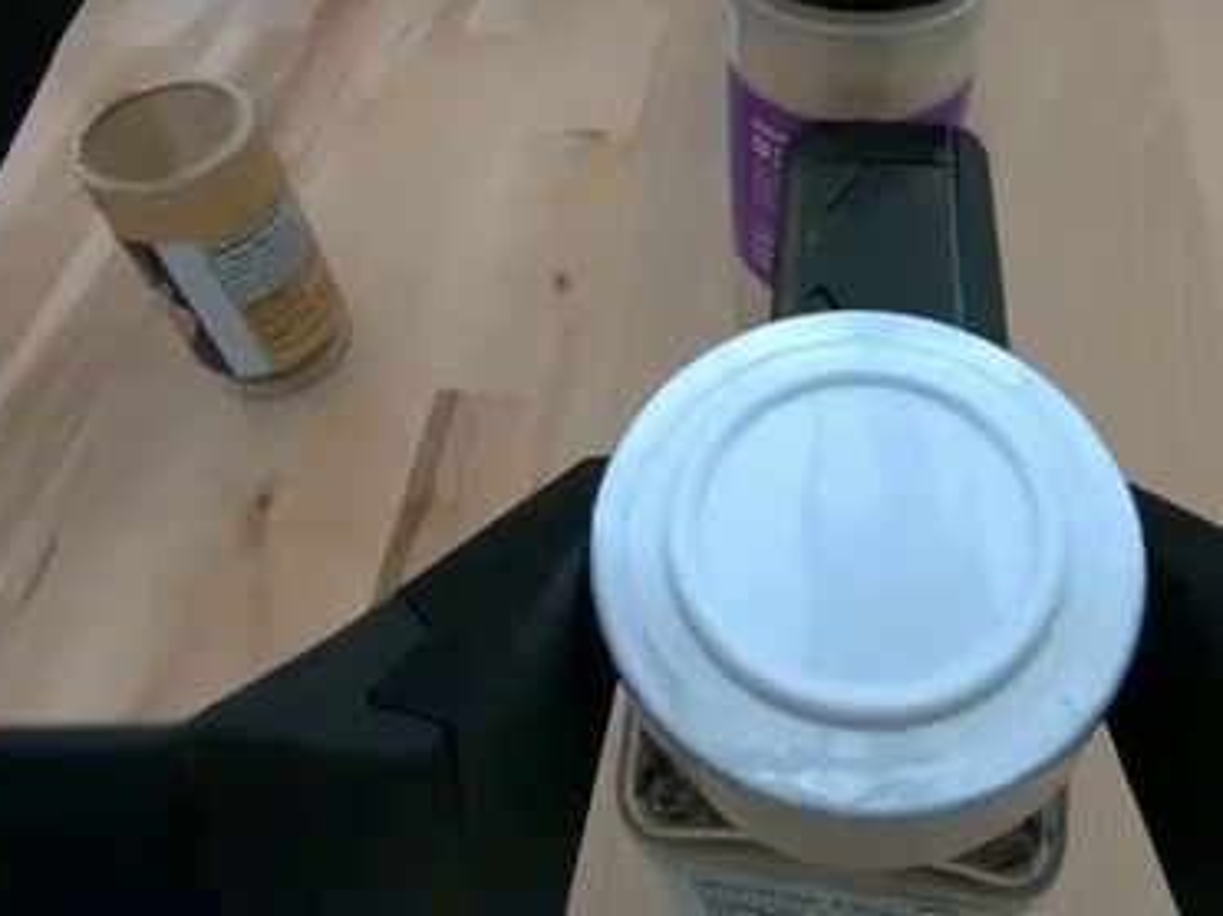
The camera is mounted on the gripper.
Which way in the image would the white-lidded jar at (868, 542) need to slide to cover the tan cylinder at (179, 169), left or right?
left
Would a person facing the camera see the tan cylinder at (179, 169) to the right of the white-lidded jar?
yes
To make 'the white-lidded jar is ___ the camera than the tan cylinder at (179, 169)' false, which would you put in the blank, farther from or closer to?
farther from
